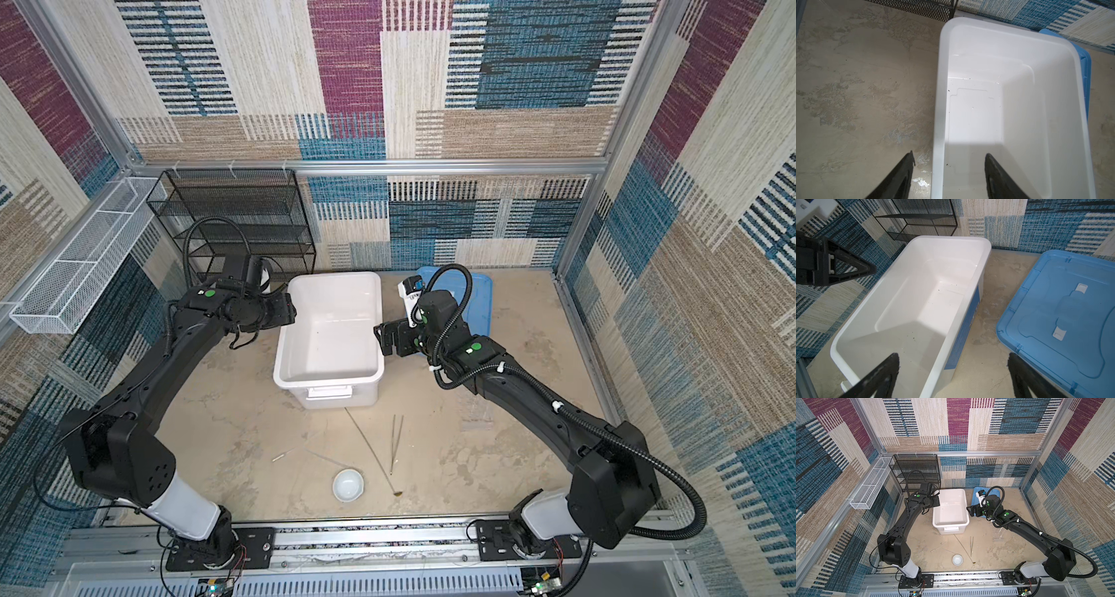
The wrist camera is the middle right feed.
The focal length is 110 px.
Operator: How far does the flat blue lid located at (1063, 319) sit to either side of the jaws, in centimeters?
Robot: 27.1 cm to the right.
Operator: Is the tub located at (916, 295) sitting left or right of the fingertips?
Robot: Left.
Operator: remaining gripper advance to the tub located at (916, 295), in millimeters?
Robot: 293 mm.
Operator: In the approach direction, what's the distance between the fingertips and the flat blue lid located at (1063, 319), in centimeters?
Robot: 15.8 cm.
